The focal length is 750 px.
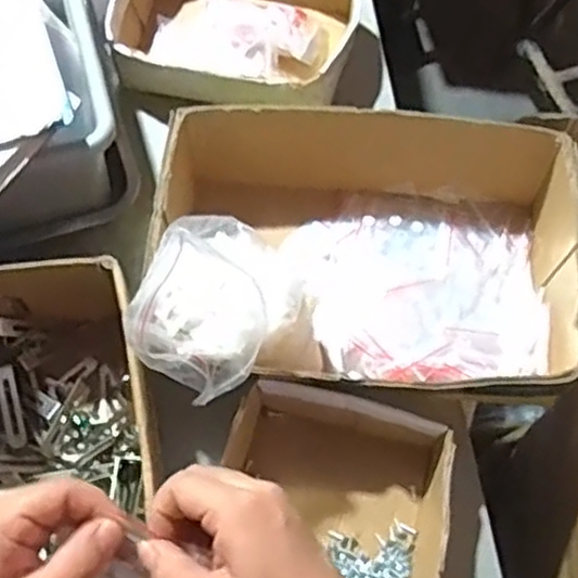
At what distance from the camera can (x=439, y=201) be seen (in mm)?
726

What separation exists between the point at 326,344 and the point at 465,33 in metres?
1.283

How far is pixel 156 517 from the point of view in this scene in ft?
1.231

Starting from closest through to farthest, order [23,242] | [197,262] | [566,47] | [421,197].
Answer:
[197,262], [23,242], [421,197], [566,47]

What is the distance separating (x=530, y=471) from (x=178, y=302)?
1.736ft

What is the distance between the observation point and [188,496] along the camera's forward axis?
370mm

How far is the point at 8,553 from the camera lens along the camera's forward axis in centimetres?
35.4

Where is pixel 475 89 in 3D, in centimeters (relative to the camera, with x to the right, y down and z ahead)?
(43.3, -46.2, 176.7)

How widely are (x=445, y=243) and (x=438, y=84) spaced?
47.36 inches

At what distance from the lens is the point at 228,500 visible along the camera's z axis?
36.4cm

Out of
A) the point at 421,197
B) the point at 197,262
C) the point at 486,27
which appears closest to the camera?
the point at 197,262

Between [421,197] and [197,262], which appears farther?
[421,197]

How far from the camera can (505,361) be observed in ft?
2.068

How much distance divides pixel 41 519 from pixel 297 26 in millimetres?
580

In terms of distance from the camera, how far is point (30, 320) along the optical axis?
25.73 inches

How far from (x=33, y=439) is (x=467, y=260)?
410 mm

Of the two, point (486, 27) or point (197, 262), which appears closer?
point (197, 262)

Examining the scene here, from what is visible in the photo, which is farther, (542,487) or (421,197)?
(542,487)

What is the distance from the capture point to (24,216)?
639mm

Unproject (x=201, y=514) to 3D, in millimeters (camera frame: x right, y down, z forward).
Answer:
(-43, 111, 365)

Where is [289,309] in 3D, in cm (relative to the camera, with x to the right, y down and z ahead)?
(0.0, 1.6, 57.5)

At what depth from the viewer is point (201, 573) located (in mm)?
362

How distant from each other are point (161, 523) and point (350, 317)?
0.335 m
